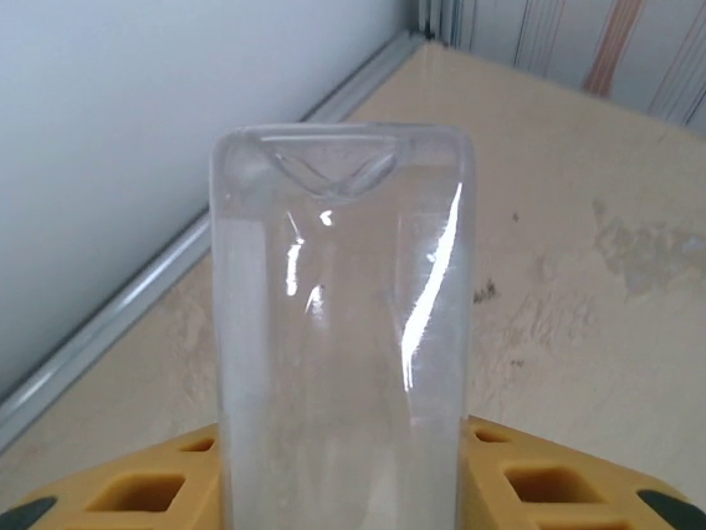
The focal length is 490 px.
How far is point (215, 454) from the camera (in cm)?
7.5
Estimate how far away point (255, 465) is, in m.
0.068
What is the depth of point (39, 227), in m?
0.474
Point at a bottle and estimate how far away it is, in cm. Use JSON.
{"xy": [342, 223], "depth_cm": 6.9}
